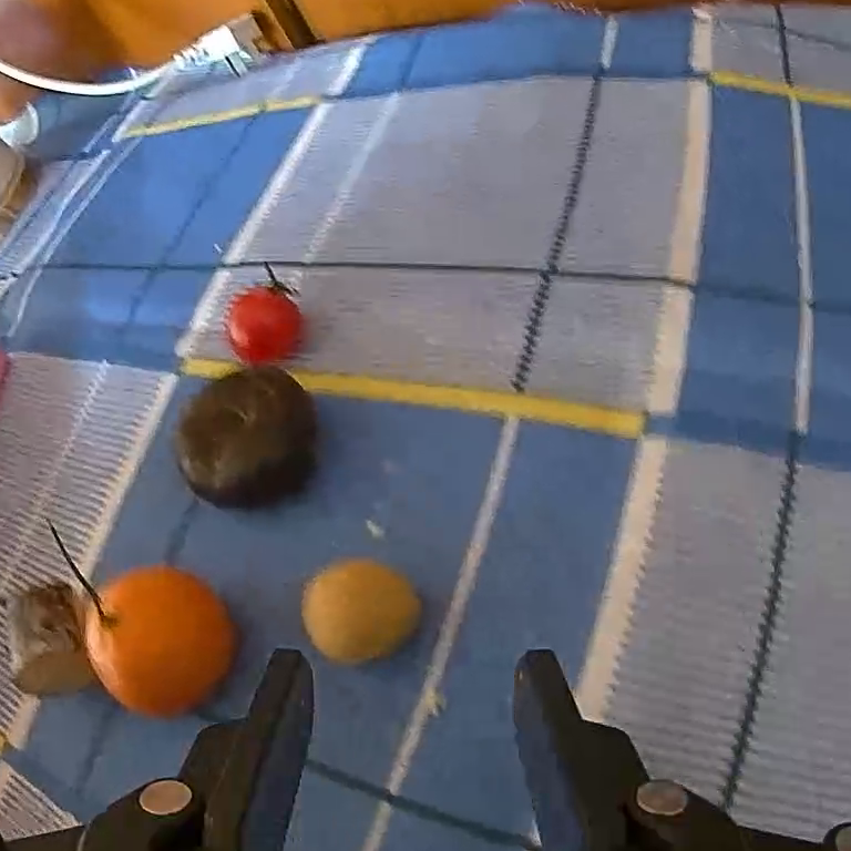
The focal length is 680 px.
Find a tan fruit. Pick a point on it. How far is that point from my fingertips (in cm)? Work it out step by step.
Where the fingertips would meet: pixel (417, 673), depth ≈ 12.9 cm
Tan fruit: pixel (362, 611), depth ≈ 15.8 cm
Ahead = object depth - fingertip depth = 15.8 - 12.9 = 2.9 cm
Right of the fingertips ≈ -1.3 cm
Down from the fingertips ≈ -0.7 cm
Total distance = √(ahead² + right² + down²) = √(2.9² + (-1.3)² + (-0.7)²) = 3.3 cm
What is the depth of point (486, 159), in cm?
23.1
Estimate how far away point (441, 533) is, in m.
0.179
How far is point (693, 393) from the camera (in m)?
0.168
